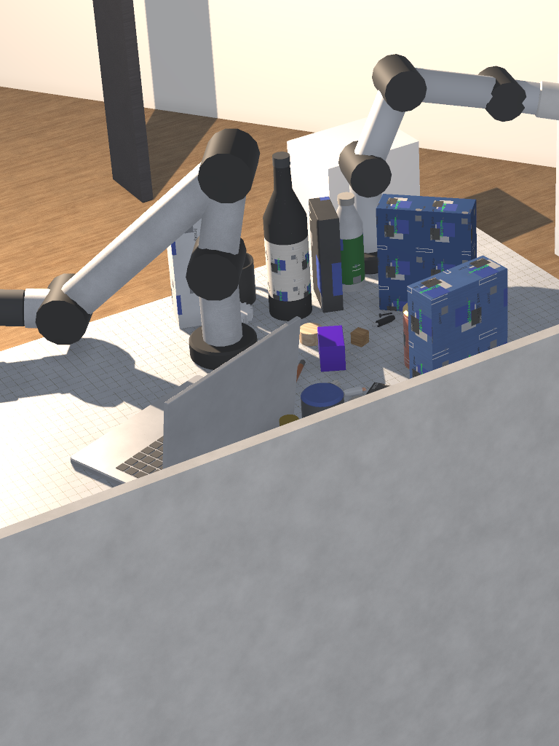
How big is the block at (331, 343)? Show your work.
Physical size ≈ 7.8 cm
Edge pixels: (330, 326), (333, 370)
Size in the image = √((333 − 330)² + (370 − 326)²) = 44 px
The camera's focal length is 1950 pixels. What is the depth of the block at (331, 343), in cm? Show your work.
Distance from the camera = focal length × physical size ÷ size in the image = 1950 × 7.8 ÷ 44 = 345.7 cm
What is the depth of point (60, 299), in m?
3.30
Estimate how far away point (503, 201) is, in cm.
571.3
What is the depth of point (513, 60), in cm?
577.0
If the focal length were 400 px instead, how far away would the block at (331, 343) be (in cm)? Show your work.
Distance from the camera = focal length × physical size ÷ size in the image = 400 × 7.8 ÷ 44 = 70.9 cm
